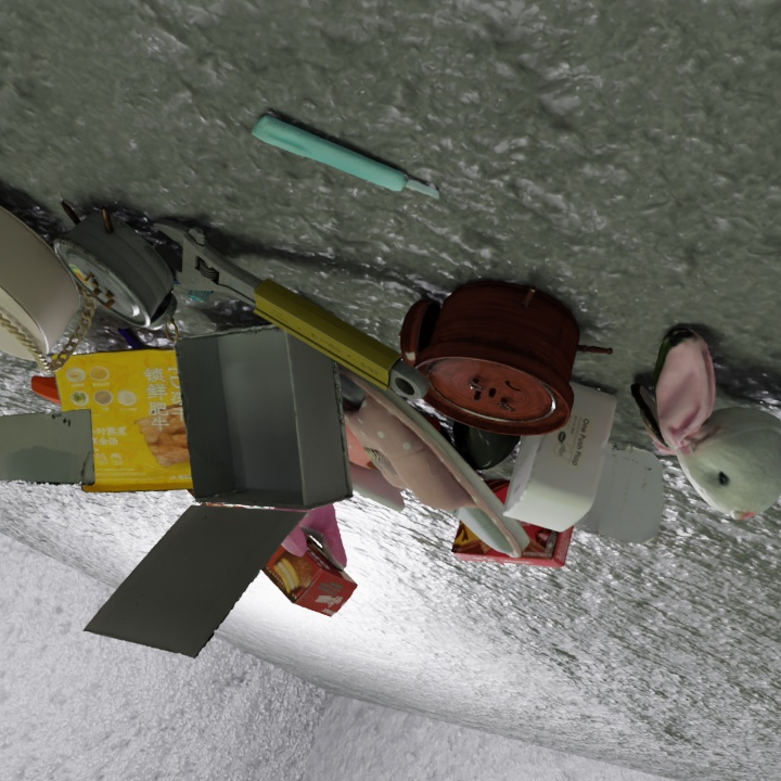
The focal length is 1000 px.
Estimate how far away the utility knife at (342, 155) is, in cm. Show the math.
Edges: (258, 118), (437, 198)
Actual size parallel to the image plane ≈ 12.5 cm
Size in pixels = √((437 - 258)² + (198 - 118)²) = 196 px
Depth = focal length · actual size / size in pixels = 1000 · 12.5 / 196 = 63.8 cm
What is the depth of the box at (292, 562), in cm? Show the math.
Edges: (34, 375), (331, 616)
Actual size parallel to the image plane ≈ 33.0 cm
Size in pixels = √((331 - 34)² + (616 - 375)²) = 382 px
Depth = focal length · actual size / size in pixels = 1000 · 33.0 / 382 = 86.4 cm
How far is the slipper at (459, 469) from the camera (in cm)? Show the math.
Edges: (356, 373), (503, 552)
Actual size parallel to the image plane ≈ 21.7 cm
Size in pixels = √((503 - 356)² + (552 - 373)²) = 232 px
Depth = focal length · actual size / size in pixels = 1000 · 21.7 / 232 = 93.5 cm
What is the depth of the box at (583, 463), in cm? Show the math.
Edges: (504, 501), (663, 501)
Actual size parallel to the image plane ≈ 13.3 cm
Size in pixels = 663 - 504 = 159 px
Depth = focal length · actual size / size in pixels = 1000 · 13.3 / 159 = 83.6 cm
